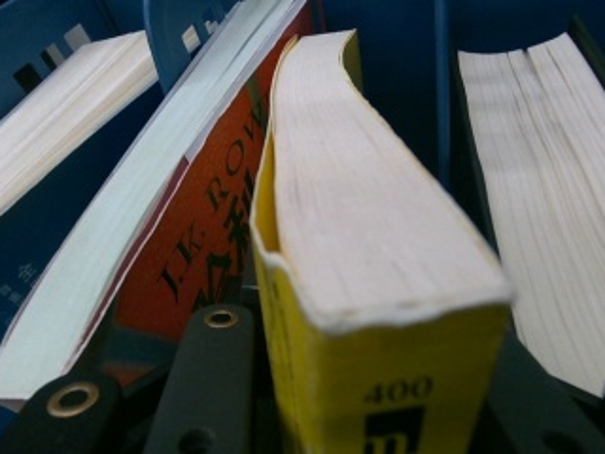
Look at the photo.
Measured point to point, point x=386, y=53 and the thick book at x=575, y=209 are 125 millimeters apart.
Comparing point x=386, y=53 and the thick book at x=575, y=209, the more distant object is point x=386, y=53.
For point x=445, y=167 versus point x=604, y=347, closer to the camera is point x=604, y=347.
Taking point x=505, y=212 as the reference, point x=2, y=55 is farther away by 53 millimeters.
